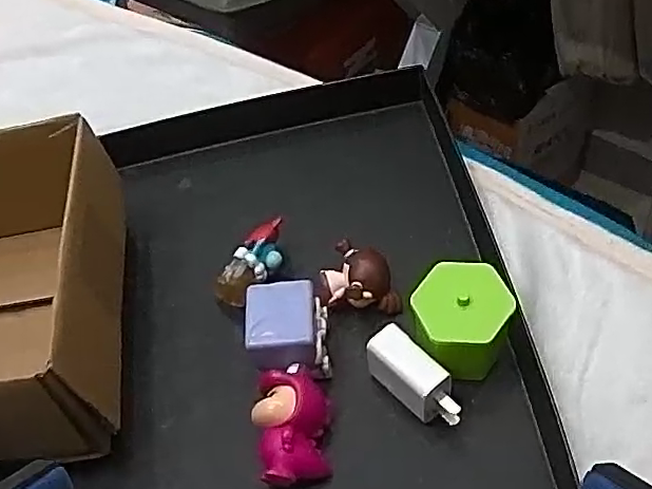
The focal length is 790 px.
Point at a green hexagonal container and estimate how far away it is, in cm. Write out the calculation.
Location: (461, 307)
Endpoints: (431, 356), (498, 272)
Size in pixels = √((498 - 431)² + (356 - 272)²) = 107 px
True size ≈ 5.8 cm
Depth = focal length × true size / size in pixels = 790 × 5.8 / 107 = 42.8 cm
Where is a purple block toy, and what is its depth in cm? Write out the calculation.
Location: (280, 326)
Endpoints: (280, 281), (282, 369)
Size in pixels = √((282 - 280)² + (369 - 281)²) = 88 px
True size ≈ 4.8 cm
Depth = focal length × true size / size in pixels = 790 × 4.8 / 88 = 43.1 cm
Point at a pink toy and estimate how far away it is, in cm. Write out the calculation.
Location: (291, 412)
Endpoints: (289, 370), (292, 485)
Size in pixels = √((292 - 289)² + (485 - 370)²) = 115 px
True size ≈ 5.9 cm
Depth = focal length × true size / size in pixels = 790 × 5.9 / 115 = 40.5 cm
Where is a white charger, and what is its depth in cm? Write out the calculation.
Location: (408, 374)
Endpoints: (372, 338), (458, 420)
Size in pixels = √((458 - 372)² + (420 - 338)²) = 119 px
True size ≈ 6.2 cm
Depth = focal length × true size / size in pixels = 790 × 6.2 / 119 = 41.2 cm
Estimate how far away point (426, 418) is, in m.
0.411
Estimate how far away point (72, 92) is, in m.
0.649
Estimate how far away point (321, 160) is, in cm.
54.4
